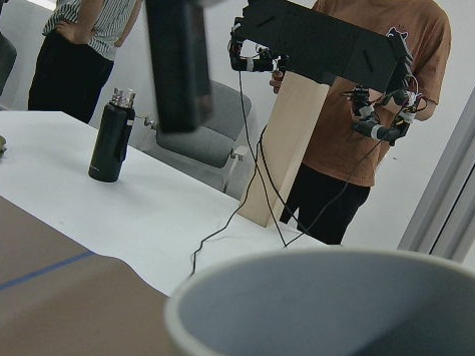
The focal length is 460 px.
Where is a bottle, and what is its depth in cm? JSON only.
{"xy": [110, 137], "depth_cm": 108.1}
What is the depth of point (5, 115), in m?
1.294
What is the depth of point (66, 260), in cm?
60.3
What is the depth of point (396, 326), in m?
0.148
